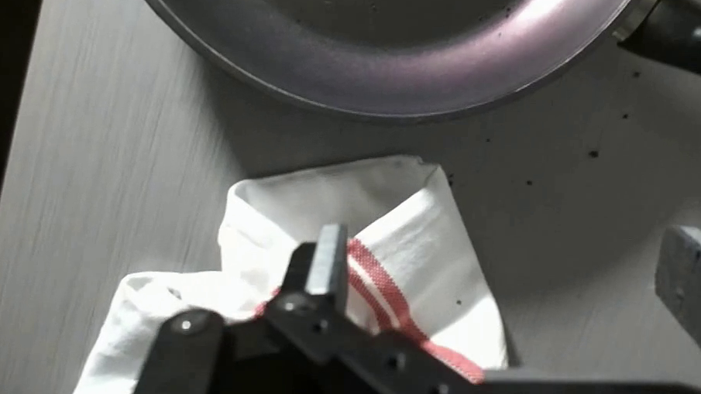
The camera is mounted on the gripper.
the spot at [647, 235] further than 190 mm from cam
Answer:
Yes
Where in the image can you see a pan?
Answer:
[394, 1]
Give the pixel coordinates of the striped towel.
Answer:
[424, 227]
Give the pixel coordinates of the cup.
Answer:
Not in view
